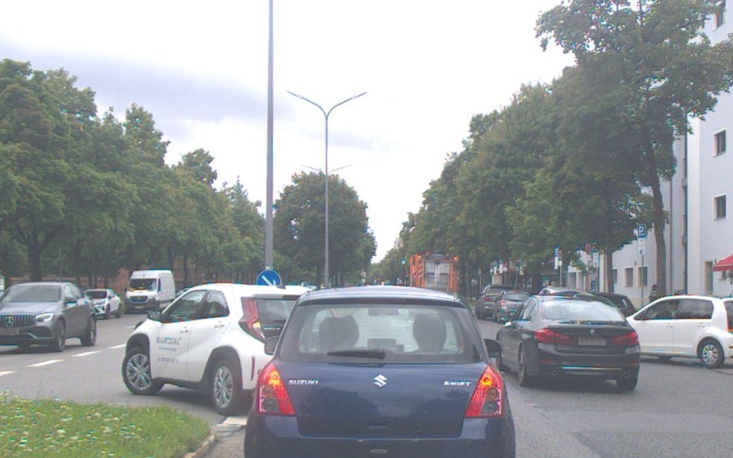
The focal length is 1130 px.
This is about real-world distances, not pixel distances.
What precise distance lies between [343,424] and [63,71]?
5485 centimetres

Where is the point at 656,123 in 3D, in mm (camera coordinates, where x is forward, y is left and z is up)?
(32476, -8360, 2917)

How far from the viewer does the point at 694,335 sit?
2373 cm

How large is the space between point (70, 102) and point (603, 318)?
44.6m

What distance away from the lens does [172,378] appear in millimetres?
14621

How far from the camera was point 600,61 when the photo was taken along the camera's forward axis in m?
35.0

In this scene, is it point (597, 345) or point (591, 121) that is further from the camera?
point (591, 121)

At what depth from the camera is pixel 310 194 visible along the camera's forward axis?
77.8 m

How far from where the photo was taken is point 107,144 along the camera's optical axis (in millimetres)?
59418

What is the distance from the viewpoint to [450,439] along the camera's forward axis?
658 cm

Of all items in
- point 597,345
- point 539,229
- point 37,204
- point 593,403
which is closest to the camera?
point 593,403

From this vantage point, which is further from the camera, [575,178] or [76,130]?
[76,130]

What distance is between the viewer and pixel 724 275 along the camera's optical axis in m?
52.8

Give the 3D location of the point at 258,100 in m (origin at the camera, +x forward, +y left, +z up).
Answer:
(26.40, 2.47, 2.82)

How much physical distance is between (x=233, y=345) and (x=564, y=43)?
77.2 feet

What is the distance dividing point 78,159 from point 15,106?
13.0 ft

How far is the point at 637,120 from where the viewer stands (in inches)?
1356

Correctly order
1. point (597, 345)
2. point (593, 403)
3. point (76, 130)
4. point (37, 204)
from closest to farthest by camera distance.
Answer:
point (593, 403), point (597, 345), point (37, 204), point (76, 130)

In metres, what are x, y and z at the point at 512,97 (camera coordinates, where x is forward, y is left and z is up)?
(60.18, -7.77, 6.62)

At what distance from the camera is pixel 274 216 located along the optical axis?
7854 cm

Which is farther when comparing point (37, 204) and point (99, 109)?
point (99, 109)

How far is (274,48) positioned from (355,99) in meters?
30.0

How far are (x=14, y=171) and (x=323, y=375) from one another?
4457 cm
